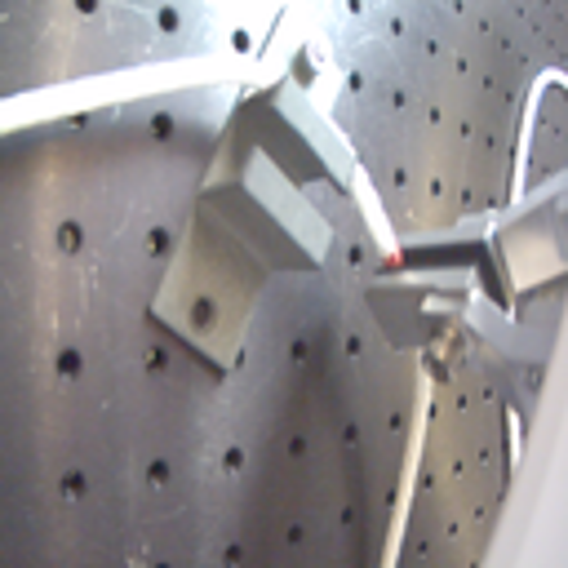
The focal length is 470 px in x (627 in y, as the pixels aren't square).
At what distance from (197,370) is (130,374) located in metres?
0.020

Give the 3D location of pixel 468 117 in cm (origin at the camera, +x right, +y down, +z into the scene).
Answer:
(8.8, -6.3, 21.2)

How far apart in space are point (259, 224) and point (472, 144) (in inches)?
5.60

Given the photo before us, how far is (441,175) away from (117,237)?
0.142 metres

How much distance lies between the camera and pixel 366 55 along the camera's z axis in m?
0.170

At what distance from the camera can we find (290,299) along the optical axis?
5.93 inches

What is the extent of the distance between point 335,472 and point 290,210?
0.270 ft

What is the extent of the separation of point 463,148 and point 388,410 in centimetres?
10.2

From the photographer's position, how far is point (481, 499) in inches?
8.92

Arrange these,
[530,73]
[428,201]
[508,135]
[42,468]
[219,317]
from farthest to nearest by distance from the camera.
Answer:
1. [530,73]
2. [508,135]
3. [428,201]
4. [219,317]
5. [42,468]

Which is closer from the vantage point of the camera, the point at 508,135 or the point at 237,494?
the point at 237,494

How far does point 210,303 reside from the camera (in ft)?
0.431

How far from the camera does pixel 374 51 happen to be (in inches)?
6.80

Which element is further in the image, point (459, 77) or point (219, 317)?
point (459, 77)

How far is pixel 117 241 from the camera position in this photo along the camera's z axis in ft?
0.383

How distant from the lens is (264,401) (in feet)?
0.476

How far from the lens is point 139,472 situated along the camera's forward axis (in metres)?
0.121

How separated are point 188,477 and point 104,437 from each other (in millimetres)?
27

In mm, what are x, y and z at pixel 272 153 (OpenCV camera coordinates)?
(-5, -30, 137)

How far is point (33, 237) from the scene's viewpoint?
104 millimetres

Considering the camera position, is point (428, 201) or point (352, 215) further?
point (428, 201)

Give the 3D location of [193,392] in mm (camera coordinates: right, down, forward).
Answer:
(-27, 23, 130)

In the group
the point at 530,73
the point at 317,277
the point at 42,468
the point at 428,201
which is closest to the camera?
the point at 42,468
